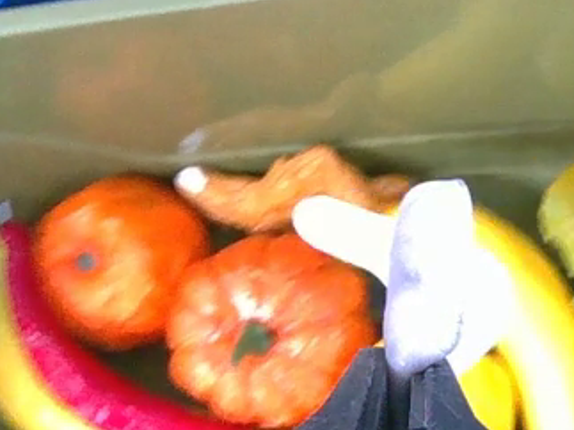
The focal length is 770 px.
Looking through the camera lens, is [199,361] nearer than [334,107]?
No

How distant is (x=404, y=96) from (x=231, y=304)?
0.100m

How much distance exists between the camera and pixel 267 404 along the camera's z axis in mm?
288

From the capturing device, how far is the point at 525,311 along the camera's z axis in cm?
26.5

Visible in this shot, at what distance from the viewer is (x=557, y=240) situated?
0.880 ft

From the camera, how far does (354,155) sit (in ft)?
1.036

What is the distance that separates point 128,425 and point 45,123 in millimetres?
114

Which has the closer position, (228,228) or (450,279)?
(450,279)

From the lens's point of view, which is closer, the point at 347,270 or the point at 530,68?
the point at 530,68

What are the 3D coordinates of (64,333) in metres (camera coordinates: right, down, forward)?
(-0.084, 0.046, 0.317)

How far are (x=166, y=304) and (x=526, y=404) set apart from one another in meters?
0.148

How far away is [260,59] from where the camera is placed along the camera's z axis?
24.5cm

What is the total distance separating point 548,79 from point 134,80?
0.134 meters

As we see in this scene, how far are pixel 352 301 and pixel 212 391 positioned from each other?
0.062 meters

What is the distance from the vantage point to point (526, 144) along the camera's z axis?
0.292 meters

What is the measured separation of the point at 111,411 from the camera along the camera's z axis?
301mm

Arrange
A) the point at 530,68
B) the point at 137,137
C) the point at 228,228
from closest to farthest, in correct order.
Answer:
the point at 530,68 < the point at 137,137 < the point at 228,228

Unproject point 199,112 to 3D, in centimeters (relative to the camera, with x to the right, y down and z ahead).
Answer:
(-2.9, -3.6, 28.9)

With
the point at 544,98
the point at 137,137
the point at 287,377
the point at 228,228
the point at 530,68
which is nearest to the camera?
the point at 530,68

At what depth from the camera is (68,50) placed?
0.804ft

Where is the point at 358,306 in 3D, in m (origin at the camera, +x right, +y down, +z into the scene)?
(0.028, 0.035, 0.294)

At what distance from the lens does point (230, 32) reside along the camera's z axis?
0.751 feet

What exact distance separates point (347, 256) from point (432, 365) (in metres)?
0.105
